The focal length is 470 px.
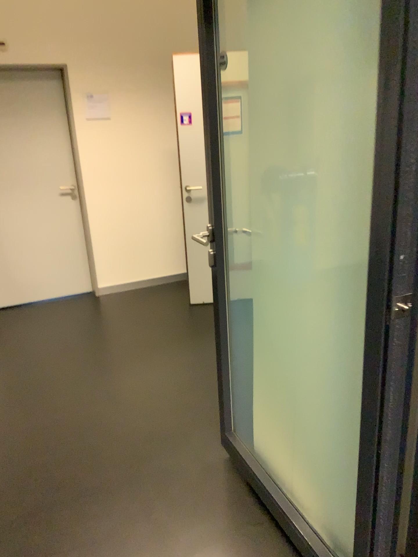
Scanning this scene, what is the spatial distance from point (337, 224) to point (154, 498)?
1354 millimetres

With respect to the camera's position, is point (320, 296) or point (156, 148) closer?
point (320, 296)

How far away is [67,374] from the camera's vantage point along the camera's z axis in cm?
296

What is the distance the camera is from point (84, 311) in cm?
404

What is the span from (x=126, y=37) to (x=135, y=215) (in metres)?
1.53

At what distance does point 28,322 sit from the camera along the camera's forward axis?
387cm

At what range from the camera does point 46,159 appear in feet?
13.3

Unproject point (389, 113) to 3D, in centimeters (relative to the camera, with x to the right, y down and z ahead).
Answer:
(35, -30, 89)

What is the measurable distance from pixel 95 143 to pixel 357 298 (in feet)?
11.1

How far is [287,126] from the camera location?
1412mm

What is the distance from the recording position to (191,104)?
3.51m

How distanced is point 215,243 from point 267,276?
266 mm

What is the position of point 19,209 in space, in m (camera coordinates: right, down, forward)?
(-1.65, -0.56, 4.08)

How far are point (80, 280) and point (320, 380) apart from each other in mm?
3390

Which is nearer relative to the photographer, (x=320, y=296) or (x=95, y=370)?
(x=320, y=296)

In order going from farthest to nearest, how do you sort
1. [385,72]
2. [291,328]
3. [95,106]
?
[95,106] > [291,328] > [385,72]

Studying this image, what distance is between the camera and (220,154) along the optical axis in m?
1.68

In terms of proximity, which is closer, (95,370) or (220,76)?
(220,76)

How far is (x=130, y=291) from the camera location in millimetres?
4449

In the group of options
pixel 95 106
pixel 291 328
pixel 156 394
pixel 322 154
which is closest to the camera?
pixel 322 154

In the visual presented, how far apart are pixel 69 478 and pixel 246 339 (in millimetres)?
1024

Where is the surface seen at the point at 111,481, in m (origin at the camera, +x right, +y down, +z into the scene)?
(-0.42, 0.90, 2.02)

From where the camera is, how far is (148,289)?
4.48 m
